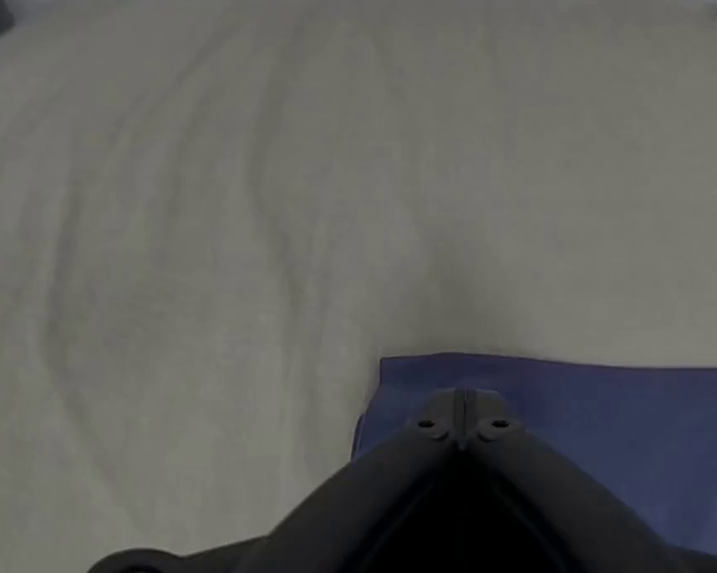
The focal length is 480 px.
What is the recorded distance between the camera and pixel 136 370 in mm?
291

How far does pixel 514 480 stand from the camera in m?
0.08

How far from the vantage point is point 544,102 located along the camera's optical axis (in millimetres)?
413

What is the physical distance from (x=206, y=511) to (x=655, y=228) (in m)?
0.35

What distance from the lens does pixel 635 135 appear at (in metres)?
0.37

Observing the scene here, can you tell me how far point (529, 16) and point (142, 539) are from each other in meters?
0.70

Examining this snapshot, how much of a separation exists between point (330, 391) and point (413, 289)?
8.4 centimetres

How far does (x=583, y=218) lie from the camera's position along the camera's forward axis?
1.049ft

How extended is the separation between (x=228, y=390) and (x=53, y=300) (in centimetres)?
17.2

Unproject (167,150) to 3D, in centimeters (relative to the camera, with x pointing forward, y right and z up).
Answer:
(41.9, -18.5, 11.8)

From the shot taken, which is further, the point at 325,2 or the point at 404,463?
the point at 325,2

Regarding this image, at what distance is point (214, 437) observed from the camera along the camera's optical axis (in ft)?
0.86

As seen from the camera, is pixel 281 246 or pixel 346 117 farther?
pixel 346 117

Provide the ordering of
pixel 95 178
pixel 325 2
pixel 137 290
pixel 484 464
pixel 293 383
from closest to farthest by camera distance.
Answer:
pixel 484 464, pixel 293 383, pixel 137 290, pixel 95 178, pixel 325 2

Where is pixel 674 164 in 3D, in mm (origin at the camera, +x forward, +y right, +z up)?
(340, 276, 99)

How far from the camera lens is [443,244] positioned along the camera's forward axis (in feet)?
1.05

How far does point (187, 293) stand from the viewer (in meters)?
0.32

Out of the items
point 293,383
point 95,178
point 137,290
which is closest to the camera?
point 293,383

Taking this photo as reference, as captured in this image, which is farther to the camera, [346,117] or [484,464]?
[346,117]

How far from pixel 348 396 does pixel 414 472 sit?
7.33 inches

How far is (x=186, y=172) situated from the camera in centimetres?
39.5

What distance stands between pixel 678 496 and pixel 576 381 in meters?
0.09

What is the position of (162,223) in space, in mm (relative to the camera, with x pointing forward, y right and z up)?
(362, -158, 44)
